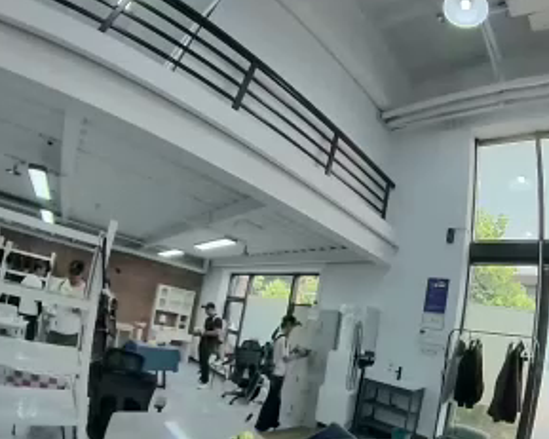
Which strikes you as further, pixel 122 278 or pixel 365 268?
pixel 122 278

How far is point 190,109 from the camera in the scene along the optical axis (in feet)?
8.280

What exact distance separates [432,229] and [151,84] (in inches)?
153.87

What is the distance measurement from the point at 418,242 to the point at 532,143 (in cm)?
255.5

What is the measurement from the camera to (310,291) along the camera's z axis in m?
5.756

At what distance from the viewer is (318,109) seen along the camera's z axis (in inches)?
159.67

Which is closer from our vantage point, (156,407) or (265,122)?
(156,407)

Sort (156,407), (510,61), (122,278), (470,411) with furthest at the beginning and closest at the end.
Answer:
(122,278)
(510,61)
(470,411)
(156,407)

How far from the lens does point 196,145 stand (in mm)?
2612

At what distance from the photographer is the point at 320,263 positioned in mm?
5386

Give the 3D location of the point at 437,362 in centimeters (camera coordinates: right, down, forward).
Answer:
(216.5, 187.5, 310.0)

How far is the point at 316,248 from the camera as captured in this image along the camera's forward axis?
5427 millimetres

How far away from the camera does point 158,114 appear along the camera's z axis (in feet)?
7.984

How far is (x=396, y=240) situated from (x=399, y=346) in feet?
5.549

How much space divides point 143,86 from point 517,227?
4.679 meters

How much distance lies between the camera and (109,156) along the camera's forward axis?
357.6cm

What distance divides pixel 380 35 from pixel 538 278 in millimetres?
4557

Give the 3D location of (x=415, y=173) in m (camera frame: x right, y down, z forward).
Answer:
(2.318, -0.872, 4.596)

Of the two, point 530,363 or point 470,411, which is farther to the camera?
point 470,411

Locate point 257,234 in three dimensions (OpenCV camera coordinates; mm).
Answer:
(-314, 269, 5377)

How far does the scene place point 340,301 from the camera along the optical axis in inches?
185.38

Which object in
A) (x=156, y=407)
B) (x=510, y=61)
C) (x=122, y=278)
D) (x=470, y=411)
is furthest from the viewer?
(x=122, y=278)

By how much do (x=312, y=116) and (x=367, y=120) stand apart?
140.6 cm
